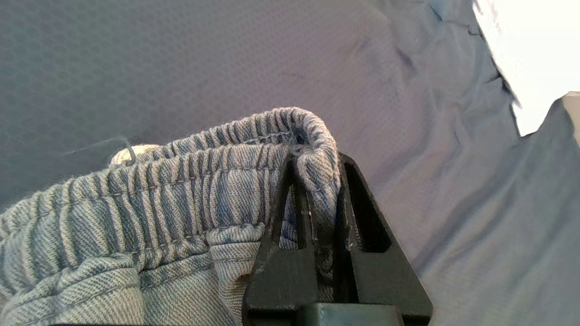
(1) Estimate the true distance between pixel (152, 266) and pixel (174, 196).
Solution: Approximately 1.4 inches.
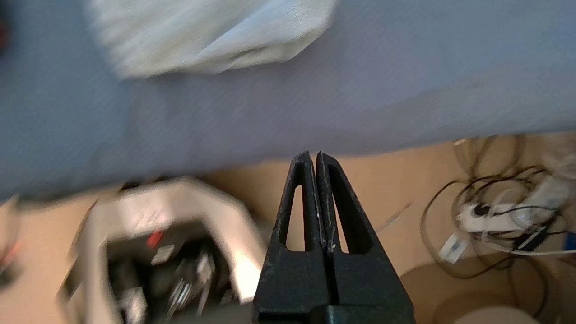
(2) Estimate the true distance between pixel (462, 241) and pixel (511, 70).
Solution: Approximately 28.2 inches.
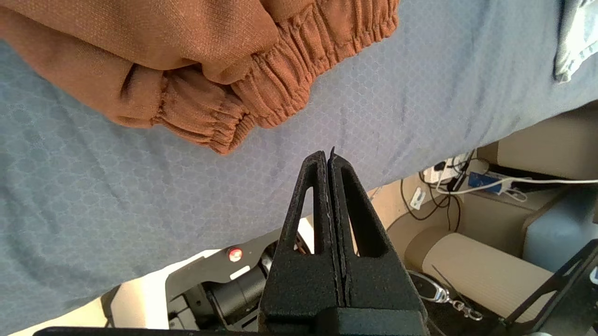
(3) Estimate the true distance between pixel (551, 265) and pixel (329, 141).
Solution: Approximately 50.7 inches.
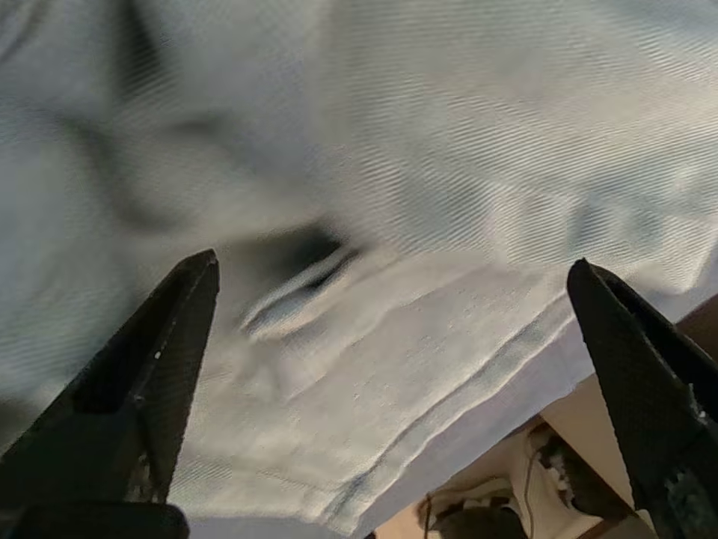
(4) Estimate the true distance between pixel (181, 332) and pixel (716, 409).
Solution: Approximately 3.5 inches.
